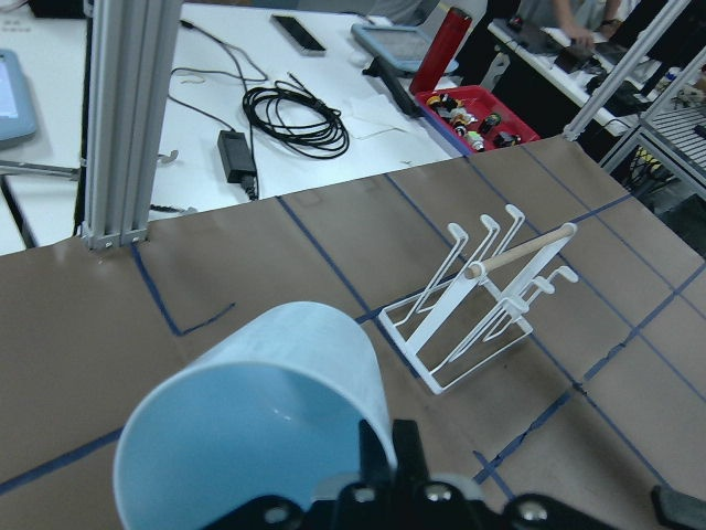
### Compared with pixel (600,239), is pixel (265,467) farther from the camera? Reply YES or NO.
NO

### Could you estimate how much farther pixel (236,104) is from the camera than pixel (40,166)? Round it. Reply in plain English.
Pixel (236,104) is more remote from the camera than pixel (40,166) by 13 inches.

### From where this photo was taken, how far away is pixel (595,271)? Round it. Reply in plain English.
The estimated depth of pixel (595,271) from the camera is 39 inches.

